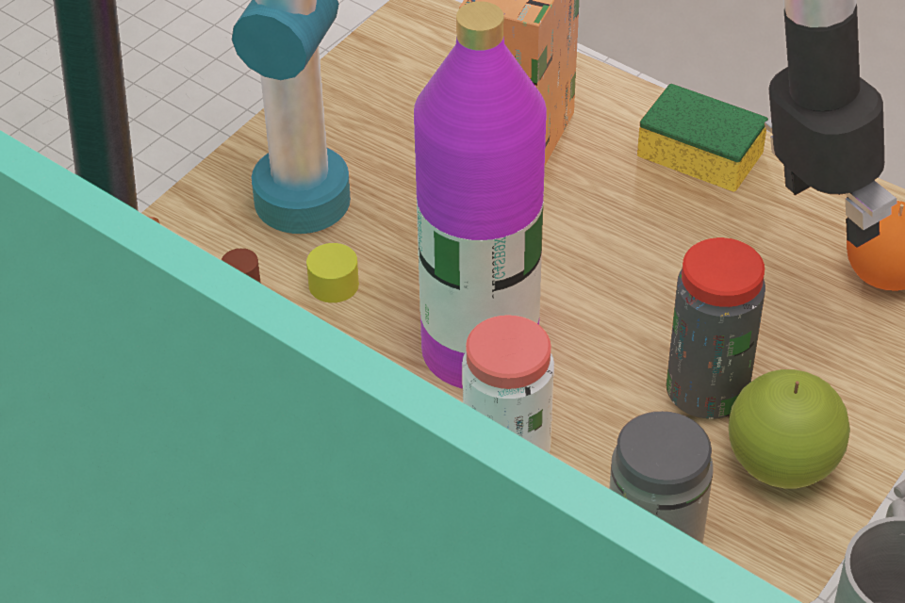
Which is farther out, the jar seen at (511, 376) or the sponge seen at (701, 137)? sponge
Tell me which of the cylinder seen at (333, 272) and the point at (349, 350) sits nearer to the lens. point at (349, 350)
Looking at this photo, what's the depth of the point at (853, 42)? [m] 1.23
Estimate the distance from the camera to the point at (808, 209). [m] 1.53
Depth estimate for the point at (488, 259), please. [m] 1.30
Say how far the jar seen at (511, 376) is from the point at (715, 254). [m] 0.17
